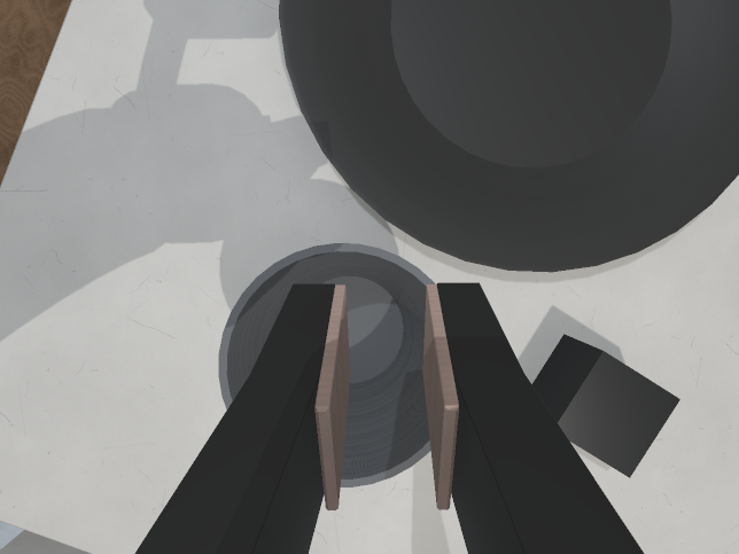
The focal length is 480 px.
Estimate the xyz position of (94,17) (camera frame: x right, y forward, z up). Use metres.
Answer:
(-0.139, 0.248, 0.131)

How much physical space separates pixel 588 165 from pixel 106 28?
10.13 inches

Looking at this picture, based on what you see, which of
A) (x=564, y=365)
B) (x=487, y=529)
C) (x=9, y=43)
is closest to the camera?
(x=487, y=529)

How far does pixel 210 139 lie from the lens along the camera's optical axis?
0.252 m

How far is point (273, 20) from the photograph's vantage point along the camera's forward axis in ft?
0.816

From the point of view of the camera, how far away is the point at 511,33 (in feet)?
0.810

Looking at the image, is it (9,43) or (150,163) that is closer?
(150,163)

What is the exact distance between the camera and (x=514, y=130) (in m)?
0.250

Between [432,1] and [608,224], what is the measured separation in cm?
14.5

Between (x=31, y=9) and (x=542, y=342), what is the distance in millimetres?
692

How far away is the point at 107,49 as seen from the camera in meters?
0.249

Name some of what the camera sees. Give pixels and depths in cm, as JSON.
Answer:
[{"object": "block", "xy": [603, 403], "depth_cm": 21.9}, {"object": "cup", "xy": [374, 350], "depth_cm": 25.6}, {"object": "plate", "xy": [538, 95], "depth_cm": 24.9}]

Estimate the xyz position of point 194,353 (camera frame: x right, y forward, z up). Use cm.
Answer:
(-9.2, 25.9, -4.1)

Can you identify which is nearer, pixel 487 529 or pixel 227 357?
pixel 487 529

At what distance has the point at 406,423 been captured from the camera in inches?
7.82

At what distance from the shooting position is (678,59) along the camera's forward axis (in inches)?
9.74

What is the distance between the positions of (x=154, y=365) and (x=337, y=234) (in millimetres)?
119

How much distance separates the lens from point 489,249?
0.239 metres
